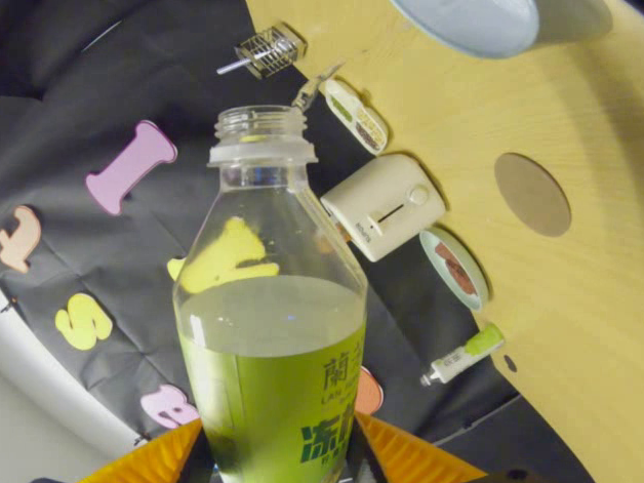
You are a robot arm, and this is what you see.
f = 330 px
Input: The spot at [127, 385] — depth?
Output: 798 millimetres.
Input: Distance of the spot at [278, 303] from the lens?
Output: 77 millimetres.
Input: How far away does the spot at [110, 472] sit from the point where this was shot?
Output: 60 millimetres.
